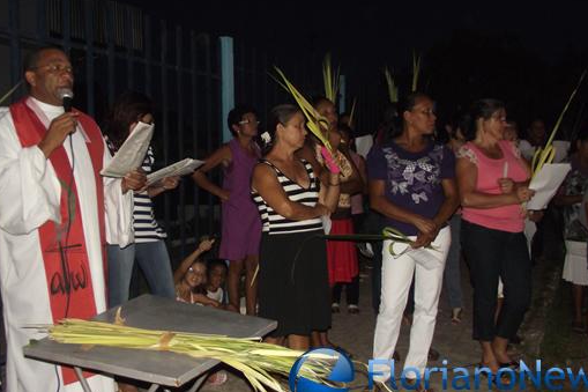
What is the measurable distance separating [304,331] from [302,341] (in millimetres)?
95

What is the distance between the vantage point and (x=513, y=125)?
6.37 m

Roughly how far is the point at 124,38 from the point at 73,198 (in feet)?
6.64

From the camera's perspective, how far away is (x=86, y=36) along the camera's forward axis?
4445 millimetres

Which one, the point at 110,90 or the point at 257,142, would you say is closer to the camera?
the point at 110,90

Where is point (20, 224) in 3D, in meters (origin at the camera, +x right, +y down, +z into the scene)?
(-1.35, 0.14, 3.08)

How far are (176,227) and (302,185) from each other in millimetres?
9024

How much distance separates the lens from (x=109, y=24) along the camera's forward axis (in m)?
4.71

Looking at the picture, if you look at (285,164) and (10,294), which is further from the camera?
(285,164)

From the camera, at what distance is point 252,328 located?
9.06ft

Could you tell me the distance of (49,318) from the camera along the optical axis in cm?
323

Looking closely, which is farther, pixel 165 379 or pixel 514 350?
pixel 514 350

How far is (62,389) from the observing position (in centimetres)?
326

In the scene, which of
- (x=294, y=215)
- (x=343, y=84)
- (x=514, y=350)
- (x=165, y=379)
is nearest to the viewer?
(x=165, y=379)

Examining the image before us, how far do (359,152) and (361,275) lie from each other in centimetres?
210

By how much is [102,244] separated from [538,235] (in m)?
7.36

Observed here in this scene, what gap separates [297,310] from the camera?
13.3 ft

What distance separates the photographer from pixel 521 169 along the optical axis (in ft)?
15.6

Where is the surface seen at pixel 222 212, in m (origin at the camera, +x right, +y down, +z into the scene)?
(-0.70, 0.16, 6.15)

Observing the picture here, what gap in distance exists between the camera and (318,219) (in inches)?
163

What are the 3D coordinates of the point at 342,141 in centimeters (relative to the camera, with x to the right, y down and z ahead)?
(42, -47, 551)

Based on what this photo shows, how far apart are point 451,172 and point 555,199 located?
2528 mm

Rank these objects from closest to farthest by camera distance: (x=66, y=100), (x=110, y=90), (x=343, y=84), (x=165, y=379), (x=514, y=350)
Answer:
(x=165, y=379), (x=66, y=100), (x=110, y=90), (x=514, y=350), (x=343, y=84)
